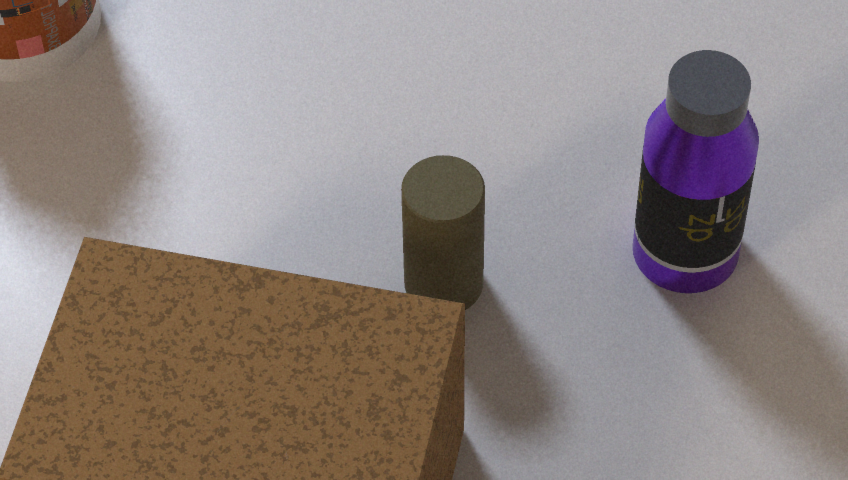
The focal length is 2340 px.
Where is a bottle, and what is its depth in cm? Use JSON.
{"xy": [696, 175], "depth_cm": 86.2}
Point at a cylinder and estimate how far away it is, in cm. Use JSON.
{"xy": [443, 229], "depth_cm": 87.1}
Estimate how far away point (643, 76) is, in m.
0.987
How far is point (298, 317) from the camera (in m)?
0.814
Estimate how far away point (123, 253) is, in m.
0.831
